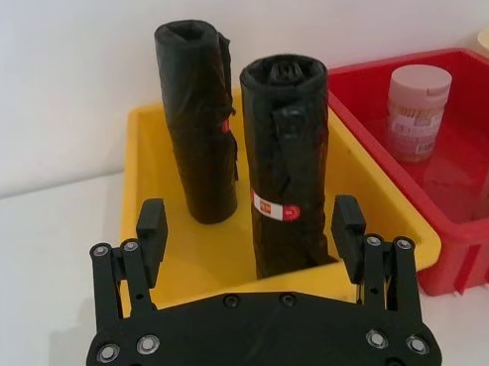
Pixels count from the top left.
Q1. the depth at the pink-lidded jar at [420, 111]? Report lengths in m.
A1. About 0.340 metres.

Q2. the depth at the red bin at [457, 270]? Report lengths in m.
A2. About 0.250 metres.

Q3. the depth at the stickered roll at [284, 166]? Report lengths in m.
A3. About 0.191 metres.

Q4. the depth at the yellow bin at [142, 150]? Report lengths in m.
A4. About 0.340 metres.

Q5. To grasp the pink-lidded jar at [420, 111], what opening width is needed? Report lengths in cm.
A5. About 4.7 centimetres.

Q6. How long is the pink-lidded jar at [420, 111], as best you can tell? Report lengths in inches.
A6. About 3.5 inches.

